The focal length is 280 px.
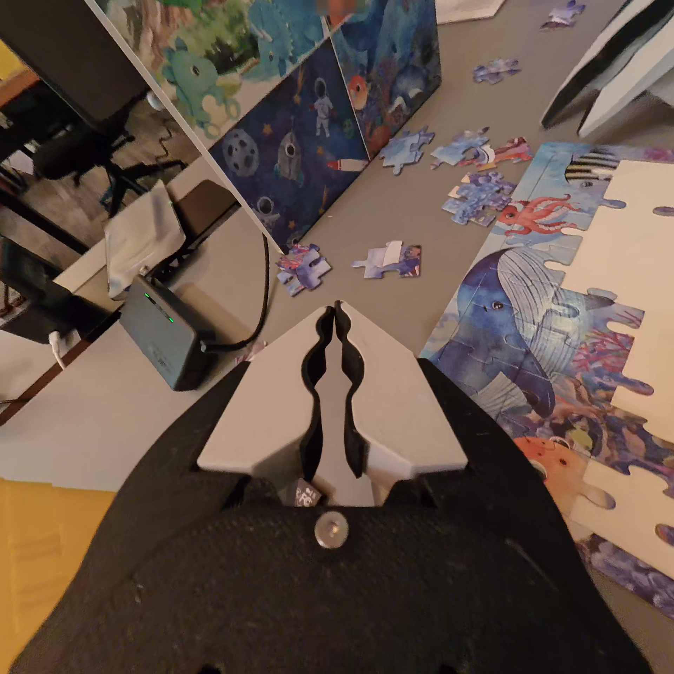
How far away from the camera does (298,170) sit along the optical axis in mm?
266

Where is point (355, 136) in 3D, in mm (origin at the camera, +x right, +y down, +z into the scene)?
(19, -210, 296)

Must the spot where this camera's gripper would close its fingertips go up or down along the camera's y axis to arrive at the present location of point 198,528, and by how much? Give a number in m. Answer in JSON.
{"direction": "down", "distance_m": 0.048}

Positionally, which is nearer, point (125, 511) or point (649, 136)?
point (125, 511)

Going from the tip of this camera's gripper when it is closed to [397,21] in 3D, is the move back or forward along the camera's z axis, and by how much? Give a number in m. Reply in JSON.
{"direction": "forward", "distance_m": 0.124}

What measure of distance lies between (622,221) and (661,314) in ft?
0.258

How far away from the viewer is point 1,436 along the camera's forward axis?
0.295 metres

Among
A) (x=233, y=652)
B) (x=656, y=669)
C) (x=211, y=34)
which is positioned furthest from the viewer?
(x=211, y=34)

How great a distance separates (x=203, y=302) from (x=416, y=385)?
0.899ft

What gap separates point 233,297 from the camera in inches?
11.39

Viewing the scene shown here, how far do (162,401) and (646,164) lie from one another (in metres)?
0.448

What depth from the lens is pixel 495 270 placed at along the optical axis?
0.220m

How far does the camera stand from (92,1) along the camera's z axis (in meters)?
0.153

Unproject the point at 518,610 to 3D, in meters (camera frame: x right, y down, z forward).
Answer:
(0.027, 0.040, 0.041)

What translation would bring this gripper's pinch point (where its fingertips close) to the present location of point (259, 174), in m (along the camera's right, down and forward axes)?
(-0.067, -0.125, 0.090)

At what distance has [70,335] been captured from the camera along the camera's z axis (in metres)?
0.339

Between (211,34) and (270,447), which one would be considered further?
(211,34)

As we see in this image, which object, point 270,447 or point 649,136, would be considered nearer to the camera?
point 270,447

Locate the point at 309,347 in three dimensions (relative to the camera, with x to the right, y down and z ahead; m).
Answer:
(-0.010, 0.004, 0.103)

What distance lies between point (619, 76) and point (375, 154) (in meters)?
0.200

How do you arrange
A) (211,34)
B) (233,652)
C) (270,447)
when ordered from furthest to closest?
(211,34) → (270,447) → (233,652)

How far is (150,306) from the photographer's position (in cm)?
26.3

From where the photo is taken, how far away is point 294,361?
96 mm

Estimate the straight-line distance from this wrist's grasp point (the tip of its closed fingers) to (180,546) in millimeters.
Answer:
119

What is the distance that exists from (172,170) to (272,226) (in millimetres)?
2284

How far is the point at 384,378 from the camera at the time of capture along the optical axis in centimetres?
8.9

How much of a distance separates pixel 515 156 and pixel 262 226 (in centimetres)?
24.7
